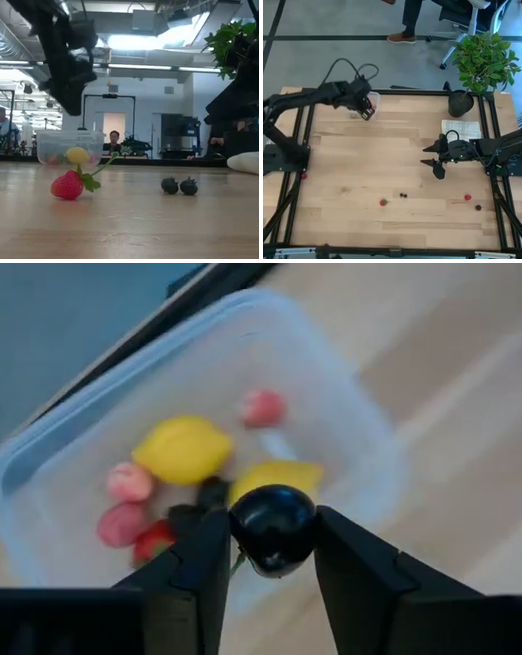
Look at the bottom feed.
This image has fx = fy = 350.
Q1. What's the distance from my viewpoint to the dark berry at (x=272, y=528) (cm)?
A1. 9.1

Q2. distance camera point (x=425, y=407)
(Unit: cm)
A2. 25.1

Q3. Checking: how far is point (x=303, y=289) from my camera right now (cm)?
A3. 27.2

